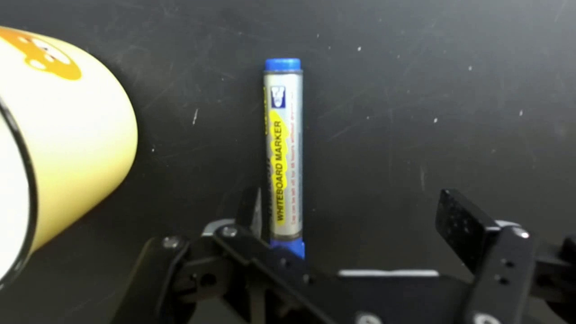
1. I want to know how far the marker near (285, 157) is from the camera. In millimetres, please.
162
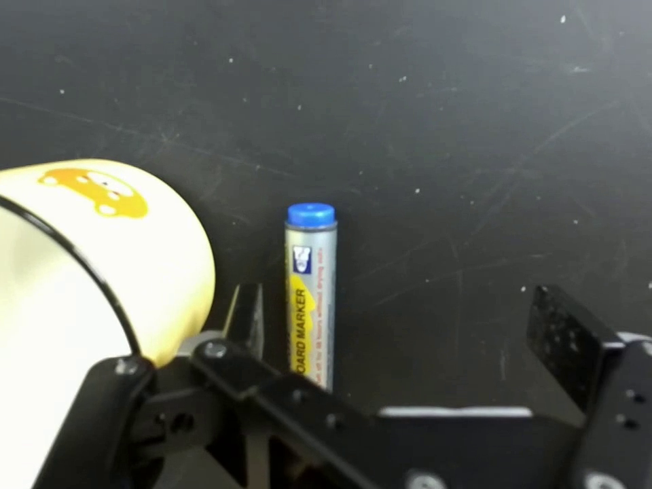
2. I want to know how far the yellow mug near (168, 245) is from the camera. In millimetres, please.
162
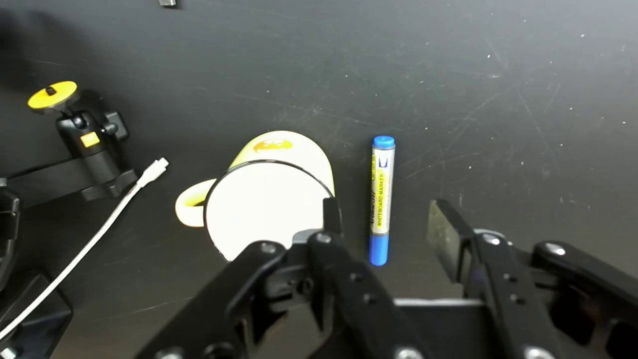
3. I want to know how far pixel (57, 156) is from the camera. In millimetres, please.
329
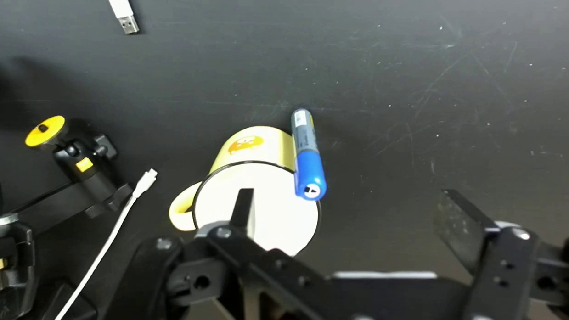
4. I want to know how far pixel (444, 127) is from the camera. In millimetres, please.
311
